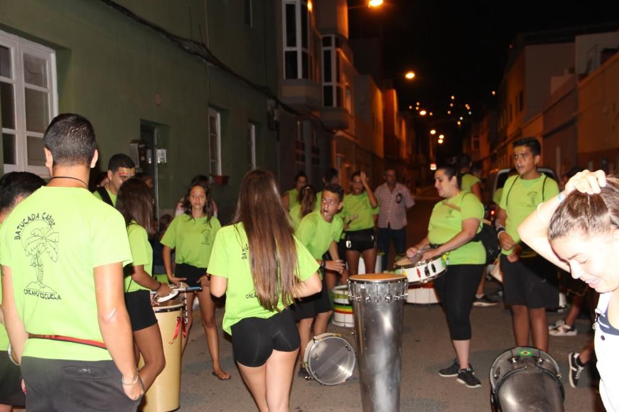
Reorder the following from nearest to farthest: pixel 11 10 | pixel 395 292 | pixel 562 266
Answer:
pixel 562 266 < pixel 395 292 < pixel 11 10

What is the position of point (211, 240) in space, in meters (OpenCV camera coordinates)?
(-1.03, 0.36, 6.25)

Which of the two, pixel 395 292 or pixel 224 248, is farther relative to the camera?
pixel 395 292

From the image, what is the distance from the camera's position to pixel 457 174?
19.8ft

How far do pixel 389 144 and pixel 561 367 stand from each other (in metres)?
46.0

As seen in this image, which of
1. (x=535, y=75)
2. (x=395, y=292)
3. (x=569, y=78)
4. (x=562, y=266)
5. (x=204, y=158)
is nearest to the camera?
(x=562, y=266)

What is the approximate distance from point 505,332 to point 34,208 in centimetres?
653

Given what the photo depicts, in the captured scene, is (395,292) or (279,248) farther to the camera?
(395,292)

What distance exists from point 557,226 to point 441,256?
3.62m

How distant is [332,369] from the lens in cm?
591

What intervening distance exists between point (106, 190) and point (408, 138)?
68.0 metres

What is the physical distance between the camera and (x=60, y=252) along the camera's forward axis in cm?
265

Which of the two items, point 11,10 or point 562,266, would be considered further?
point 11,10

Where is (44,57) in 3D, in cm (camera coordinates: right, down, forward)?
(-328, -185, 741)

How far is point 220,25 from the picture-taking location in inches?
507

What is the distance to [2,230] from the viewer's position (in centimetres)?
284

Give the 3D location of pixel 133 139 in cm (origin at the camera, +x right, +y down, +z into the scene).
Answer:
(-267, -101, 905)

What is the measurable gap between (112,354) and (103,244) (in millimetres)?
498

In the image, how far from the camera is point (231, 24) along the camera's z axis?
44.7 feet

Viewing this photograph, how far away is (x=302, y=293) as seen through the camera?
401cm

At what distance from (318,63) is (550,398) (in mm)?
20308

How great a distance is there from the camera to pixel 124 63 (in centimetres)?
891

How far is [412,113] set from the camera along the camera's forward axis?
238 feet
